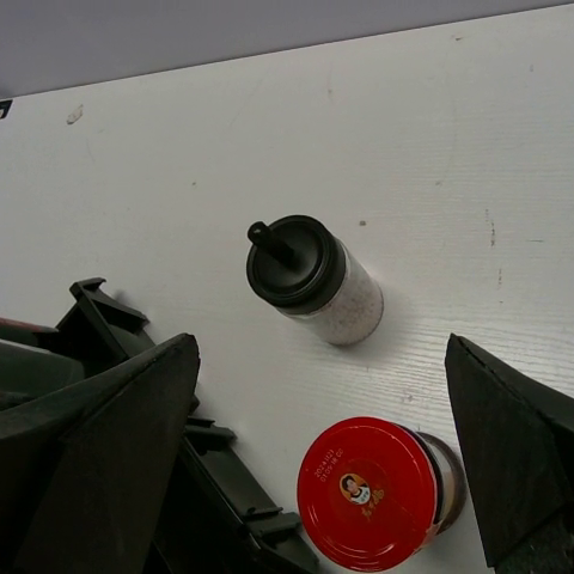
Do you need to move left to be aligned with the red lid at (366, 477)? no
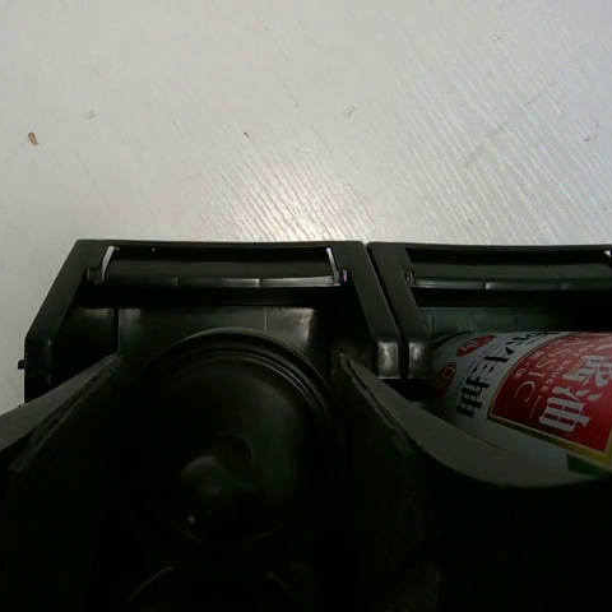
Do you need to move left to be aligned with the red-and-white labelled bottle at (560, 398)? no
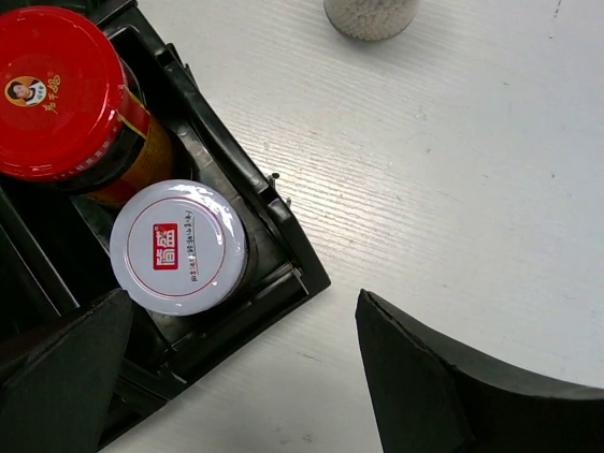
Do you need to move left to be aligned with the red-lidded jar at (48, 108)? yes
